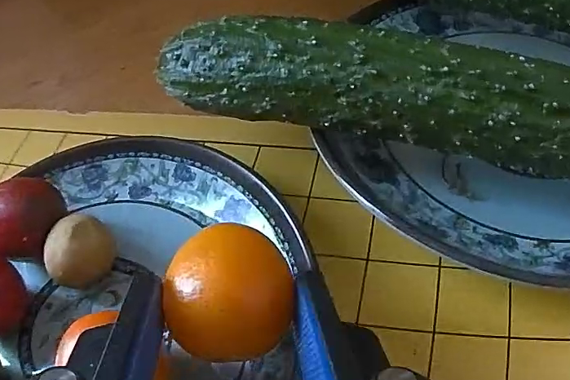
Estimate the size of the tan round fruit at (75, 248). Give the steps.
Actual span: about 2.2 cm
Opposite edges: (53, 227), (102, 275)
Apparent span = sqrt((102 - 53)^2 + (275 - 227)^2) = 69 px
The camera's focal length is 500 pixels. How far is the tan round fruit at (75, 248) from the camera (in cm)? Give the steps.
Depth = focal length * actual span / apparent span = 500 * 2.2 / 69 = 15.9 cm
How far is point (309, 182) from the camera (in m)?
0.179
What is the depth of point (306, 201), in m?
0.174
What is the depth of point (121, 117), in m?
0.227
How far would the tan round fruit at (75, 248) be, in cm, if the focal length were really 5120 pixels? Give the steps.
Depth = focal length * actual span / apparent span = 5120 * 2.2 / 69 = 163.2 cm
